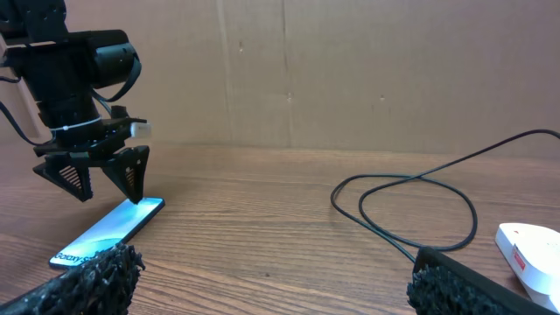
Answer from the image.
Question: Moving straight at a fixed speed, which of the white adapter at [537, 255] or the phone at [115, 228] would take the camera more seconds to touch?
Answer: The phone

Question: Tap the white adapter at [537, 255] on its side farthest from the phone at [115, 228]. Does it scoot left or right as the camera sees it?
Answer: Left

Question: Which way would a fan aimed from the phone at [115, 228] at the white adapter at [537, 255] push the air, right or left as seen by the camera?
Answer: Right

Question: If a robot cleared objects in order of distance from the camera, nearest first, would the white adapter at [537, 255] be cleared before the phone at [115, 228]?
Answer: Yes

